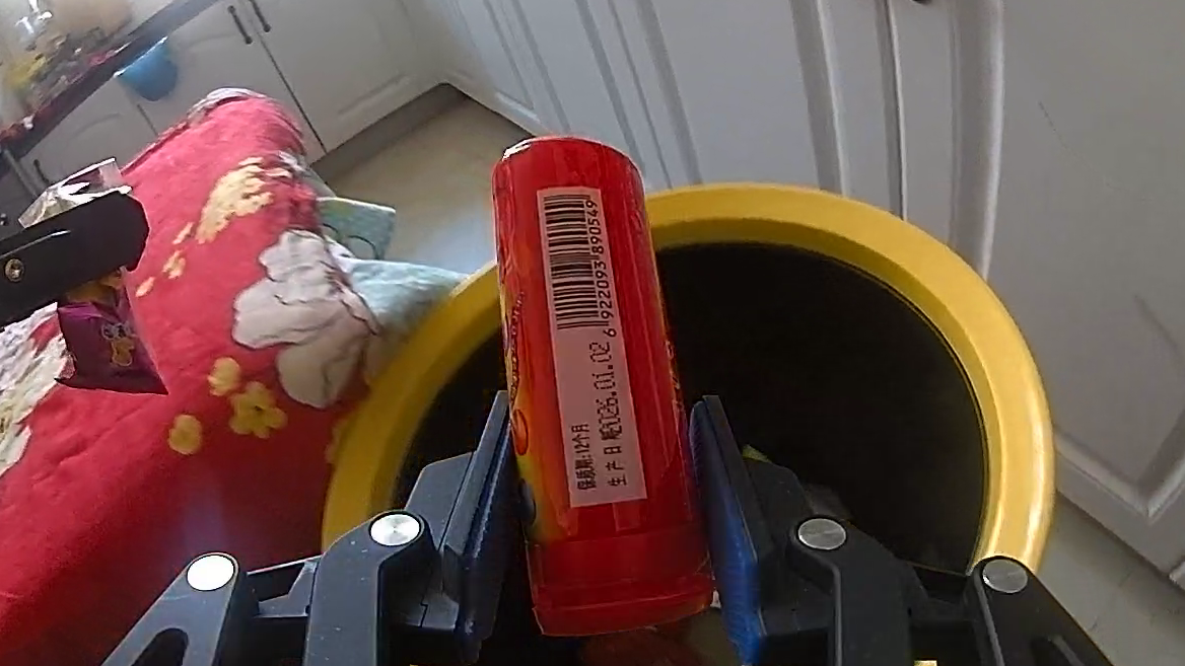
Prompt: Width of the can greater than 2 inches?
Options: No | Yes
Response: No

Prompt: How far from the bin at 857,352 is the can at 599,434?
Options: 6 inches | 8 inches
Response: 8 inches

Prompt: I need to know which is nearer the camera, the bin or the can.
Options: the can | the bin
Response: the can

